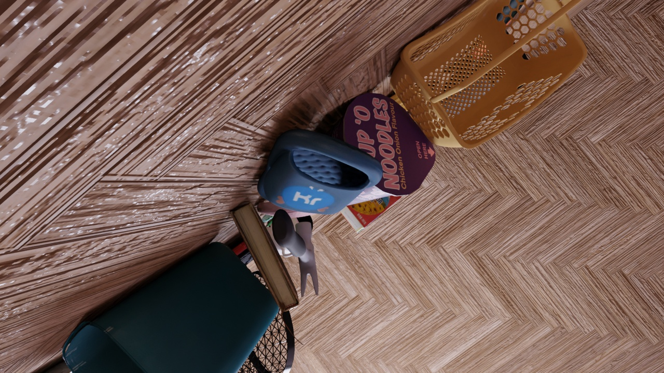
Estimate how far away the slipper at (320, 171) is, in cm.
47.6
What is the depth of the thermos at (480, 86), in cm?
98.8
